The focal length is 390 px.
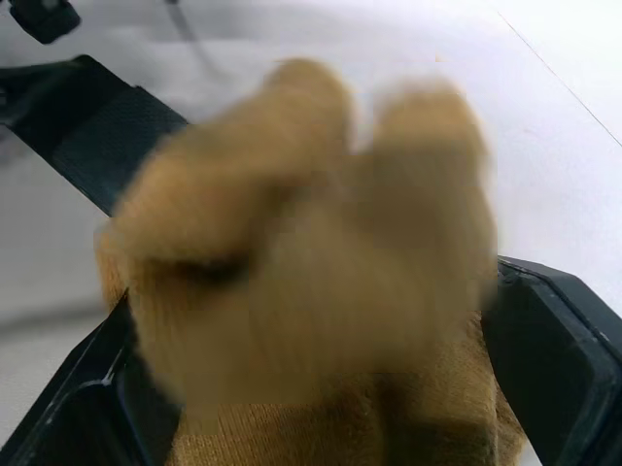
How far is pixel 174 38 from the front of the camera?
160 mm

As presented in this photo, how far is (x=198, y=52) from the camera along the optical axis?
0.522 ft

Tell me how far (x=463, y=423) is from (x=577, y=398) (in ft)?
0.087

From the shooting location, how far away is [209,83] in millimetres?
150

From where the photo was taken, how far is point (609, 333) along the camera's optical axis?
0.200ft

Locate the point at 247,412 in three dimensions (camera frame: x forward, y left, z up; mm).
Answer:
(77, 12, -36)

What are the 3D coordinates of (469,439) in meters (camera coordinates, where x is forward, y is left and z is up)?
(0.079, -0.034, -0.043)

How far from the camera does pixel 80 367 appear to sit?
2.46 inches

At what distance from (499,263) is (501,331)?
14mm

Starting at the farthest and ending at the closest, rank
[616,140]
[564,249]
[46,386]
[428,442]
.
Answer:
[616,140] > [564,249] > [428,442] > [46,386]

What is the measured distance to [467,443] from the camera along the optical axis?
0.260 feet

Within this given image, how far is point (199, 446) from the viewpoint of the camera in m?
0.075

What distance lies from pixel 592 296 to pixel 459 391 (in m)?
0.032

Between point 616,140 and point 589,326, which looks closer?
point 589,326

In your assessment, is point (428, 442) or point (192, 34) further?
point (192, 34)

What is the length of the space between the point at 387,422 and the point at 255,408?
1.13 inches

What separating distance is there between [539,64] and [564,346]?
0.753 ft

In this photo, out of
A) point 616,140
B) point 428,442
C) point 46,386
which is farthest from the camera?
point 616,140

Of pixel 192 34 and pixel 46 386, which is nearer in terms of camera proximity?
pixel 46 386

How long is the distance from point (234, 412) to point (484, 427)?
0.171 ft

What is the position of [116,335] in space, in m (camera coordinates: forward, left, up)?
(0.065, 0.033, -0.018)

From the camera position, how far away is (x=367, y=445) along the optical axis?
80 mm

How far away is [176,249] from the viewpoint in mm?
61
